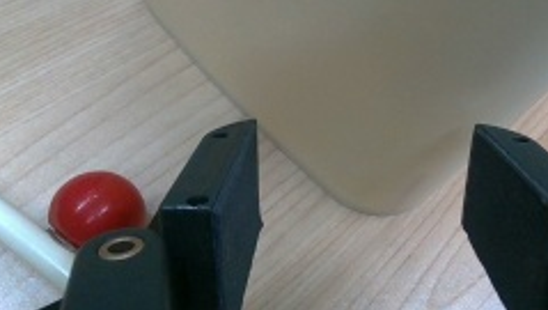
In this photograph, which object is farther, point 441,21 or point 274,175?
point 274,175

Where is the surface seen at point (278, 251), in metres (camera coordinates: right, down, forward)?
(0.002, 0.030, 0.158)

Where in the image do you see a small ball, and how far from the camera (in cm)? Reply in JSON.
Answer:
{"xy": [99, 205], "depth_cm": 13.7}

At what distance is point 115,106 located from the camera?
175 mm

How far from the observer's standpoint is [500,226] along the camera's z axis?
8.7cm

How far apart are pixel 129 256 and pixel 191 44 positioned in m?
0.12

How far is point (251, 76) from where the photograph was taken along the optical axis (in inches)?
6.24

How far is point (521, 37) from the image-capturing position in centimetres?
8.6

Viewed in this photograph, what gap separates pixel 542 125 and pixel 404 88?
0.11 metres

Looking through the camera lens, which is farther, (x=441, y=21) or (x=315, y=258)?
(x=315, y=258)

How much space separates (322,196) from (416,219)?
0.109ft

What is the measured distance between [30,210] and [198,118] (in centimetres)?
5.9

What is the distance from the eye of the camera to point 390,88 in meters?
0.11

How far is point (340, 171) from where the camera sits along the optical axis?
15.3cm

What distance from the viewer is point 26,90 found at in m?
0.17

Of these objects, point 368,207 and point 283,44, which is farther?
point 368,207

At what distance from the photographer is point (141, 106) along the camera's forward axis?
0.18m

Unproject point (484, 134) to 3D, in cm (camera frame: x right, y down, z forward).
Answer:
(4.1, -0.4, 9.3)
